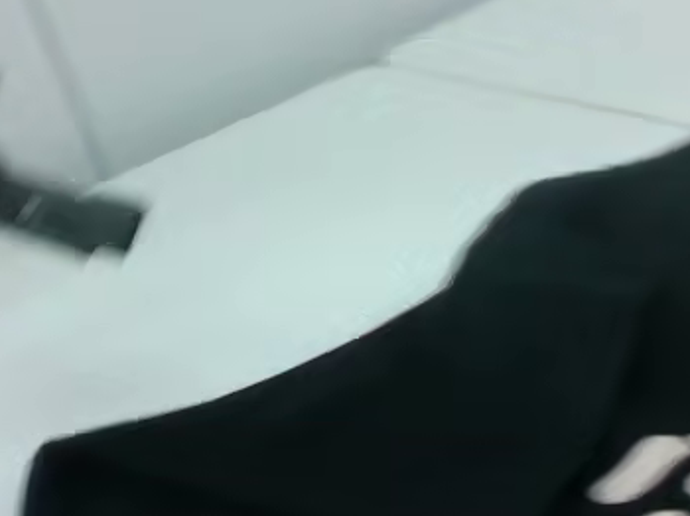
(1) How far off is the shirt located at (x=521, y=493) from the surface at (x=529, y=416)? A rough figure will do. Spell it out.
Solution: Four centimetres
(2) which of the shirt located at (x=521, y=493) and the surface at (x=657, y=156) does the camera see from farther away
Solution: The surface at (x=657, y=156)
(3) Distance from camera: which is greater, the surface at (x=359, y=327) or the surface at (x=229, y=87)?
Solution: The surface at (x=229, y=87)
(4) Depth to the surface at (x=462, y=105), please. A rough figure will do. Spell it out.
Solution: Seventy-three centimetres
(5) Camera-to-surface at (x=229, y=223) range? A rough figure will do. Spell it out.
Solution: Sixty-six centimetres
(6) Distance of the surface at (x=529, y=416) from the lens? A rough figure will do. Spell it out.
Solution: Forty-two centimetres
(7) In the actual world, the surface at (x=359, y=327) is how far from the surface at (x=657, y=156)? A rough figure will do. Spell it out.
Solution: Eighteen centimetres
